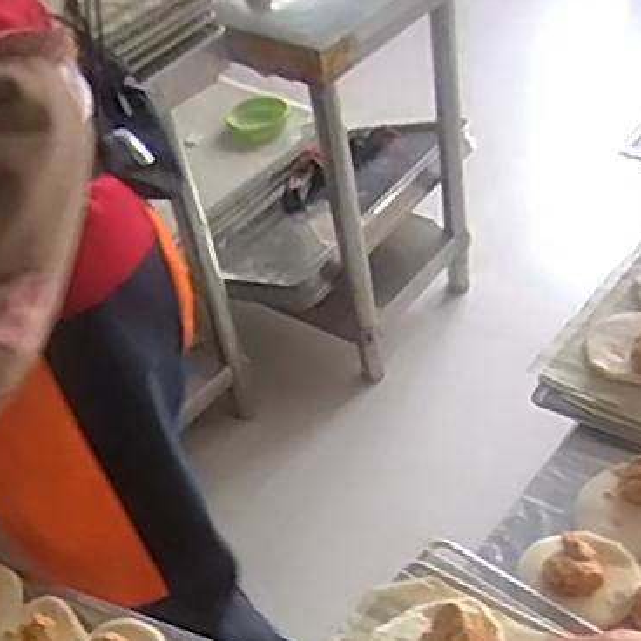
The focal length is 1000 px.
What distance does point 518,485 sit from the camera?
6.728 feet

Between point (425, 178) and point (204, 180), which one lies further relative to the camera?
point (204, 180)

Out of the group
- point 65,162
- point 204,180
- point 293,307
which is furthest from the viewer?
point 204,180

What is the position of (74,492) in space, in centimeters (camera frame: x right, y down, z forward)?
(-24.5, 17.5, 102.8)

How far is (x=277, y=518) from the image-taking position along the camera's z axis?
190.2cm

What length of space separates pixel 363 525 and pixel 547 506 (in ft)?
3.853

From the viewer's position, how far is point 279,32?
167.6 cm

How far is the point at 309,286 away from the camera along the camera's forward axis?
1946 millimetres

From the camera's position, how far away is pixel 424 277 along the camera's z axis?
214.7cm

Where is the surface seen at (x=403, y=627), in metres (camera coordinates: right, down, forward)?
(0.059, 0.221, 0.695)

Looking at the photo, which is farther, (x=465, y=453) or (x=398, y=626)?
(x=465, y=453)

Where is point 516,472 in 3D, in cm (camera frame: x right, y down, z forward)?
(41.3, 32.0, 205.4)

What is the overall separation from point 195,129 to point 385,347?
0.678 metres

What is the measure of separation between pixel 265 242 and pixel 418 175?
1.288ft

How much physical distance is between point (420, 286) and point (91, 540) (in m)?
1.224

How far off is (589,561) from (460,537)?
4.262ft

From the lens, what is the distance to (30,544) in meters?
1.065

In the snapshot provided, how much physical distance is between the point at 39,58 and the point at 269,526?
1.327 meters

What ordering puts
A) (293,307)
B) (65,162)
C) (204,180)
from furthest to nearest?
1. (204,180)
2. (293,307)
3. (65,162)

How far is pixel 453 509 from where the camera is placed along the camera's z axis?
6.595 ft

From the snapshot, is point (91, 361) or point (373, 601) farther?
point (91, 361)

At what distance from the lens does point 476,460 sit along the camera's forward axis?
2.045 metres

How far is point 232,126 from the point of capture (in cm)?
240.3
